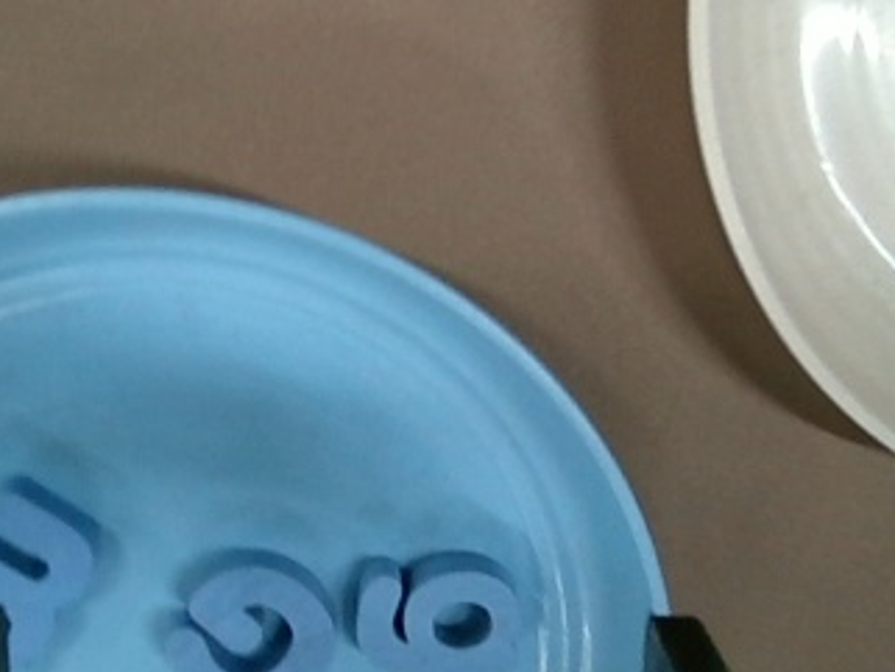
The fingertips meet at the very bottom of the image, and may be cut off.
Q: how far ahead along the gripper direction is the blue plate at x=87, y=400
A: About 4.4 cm, forward only.
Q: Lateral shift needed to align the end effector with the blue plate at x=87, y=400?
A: 4.8 cm left.
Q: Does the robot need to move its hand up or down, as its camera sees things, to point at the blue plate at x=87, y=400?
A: Needs to go up.
